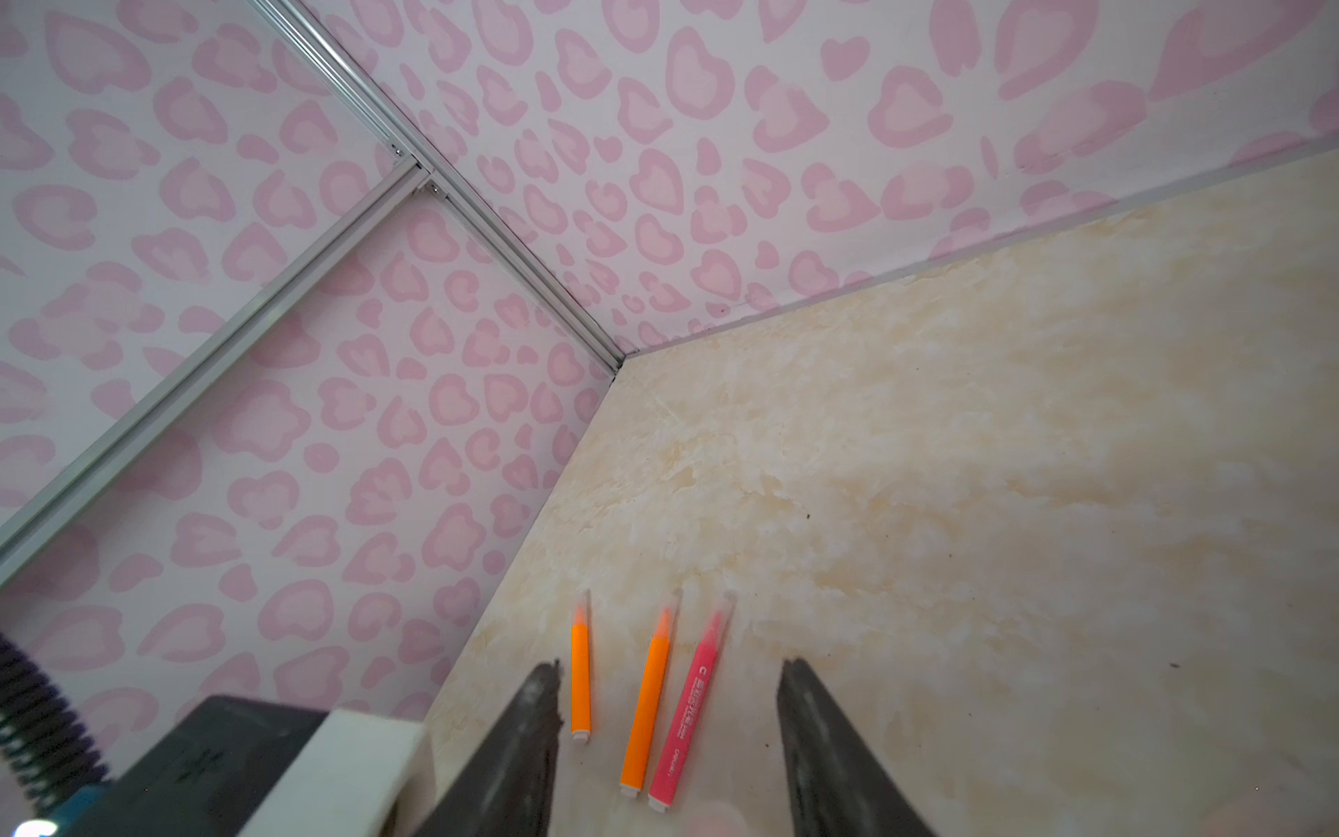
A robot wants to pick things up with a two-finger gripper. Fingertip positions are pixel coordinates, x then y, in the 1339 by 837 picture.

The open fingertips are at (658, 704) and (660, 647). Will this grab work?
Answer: No

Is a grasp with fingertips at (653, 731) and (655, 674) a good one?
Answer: No

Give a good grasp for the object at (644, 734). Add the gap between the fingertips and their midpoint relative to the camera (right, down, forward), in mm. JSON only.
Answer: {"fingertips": [[633, 682], [687, 670]], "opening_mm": 55, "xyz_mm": [-5, 188, 368]}

